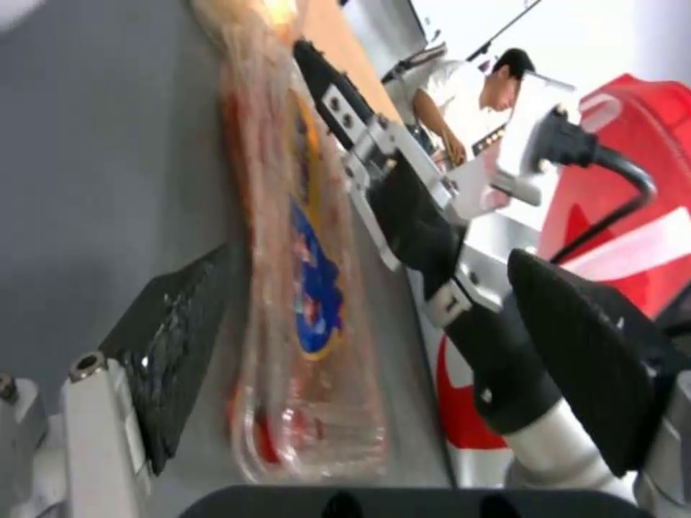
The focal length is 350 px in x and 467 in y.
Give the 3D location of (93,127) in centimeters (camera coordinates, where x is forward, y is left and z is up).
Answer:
(14.0, 10.2, 4.0)

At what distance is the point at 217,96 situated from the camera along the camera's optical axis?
216 mm

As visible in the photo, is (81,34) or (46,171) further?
(81,34)

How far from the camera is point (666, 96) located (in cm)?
26.3

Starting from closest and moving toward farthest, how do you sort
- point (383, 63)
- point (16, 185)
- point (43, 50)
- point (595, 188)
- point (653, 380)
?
point (653, 380), point (16, 185), point (43, 50), point (595, 188), point (383, 63)

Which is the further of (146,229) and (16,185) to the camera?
(146,229)

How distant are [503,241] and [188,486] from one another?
0.14m

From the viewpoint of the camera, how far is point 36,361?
10.1 cm

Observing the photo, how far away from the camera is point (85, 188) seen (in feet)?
0.42

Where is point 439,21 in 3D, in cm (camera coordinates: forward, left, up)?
(303.9, -82.2, 156.2)

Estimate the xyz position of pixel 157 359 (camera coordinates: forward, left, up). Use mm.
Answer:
(78, 42, -17)

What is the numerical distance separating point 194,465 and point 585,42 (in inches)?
161.37

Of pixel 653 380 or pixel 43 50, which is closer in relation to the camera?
pixel 653 380

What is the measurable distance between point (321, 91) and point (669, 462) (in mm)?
169

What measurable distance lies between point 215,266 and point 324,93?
105mm

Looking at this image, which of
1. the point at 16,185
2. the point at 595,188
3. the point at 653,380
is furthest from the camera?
the point at 595,188

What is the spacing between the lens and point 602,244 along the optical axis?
258mm

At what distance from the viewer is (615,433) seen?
7.9cm

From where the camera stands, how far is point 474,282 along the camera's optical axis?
150 millimetres

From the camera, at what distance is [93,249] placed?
125 millimetres

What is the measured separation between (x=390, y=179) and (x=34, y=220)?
130 mm

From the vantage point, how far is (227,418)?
147 mm

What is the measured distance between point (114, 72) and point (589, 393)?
201mm
